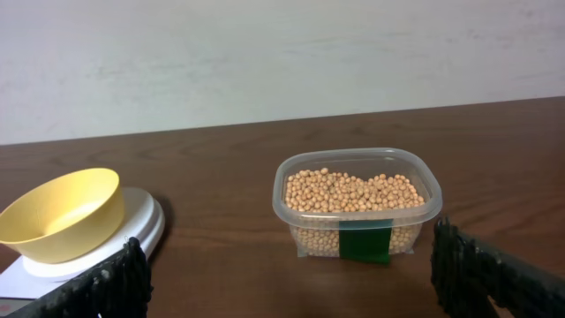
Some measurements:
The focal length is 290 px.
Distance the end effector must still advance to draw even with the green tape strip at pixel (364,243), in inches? 5.6 inches
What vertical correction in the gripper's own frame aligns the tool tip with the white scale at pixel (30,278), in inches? Down: 6.5 inches
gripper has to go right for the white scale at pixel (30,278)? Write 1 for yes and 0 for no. 0
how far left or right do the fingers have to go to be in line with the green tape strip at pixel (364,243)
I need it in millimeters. Right: 79 millimeters
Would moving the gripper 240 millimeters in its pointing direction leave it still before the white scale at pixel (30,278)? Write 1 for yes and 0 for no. 0
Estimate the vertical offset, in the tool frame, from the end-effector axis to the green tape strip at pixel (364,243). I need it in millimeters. Down: 116 millimeters
